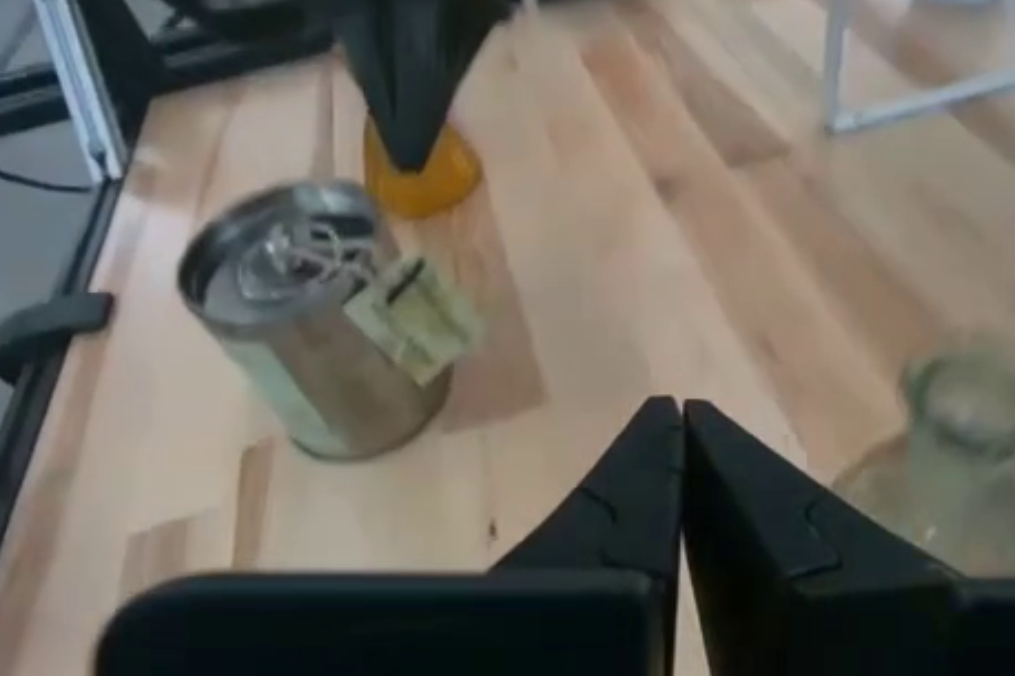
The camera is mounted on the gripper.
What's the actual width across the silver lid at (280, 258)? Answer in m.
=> I'd say 0.071 m.
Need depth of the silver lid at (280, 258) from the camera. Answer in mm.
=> 254 mm.
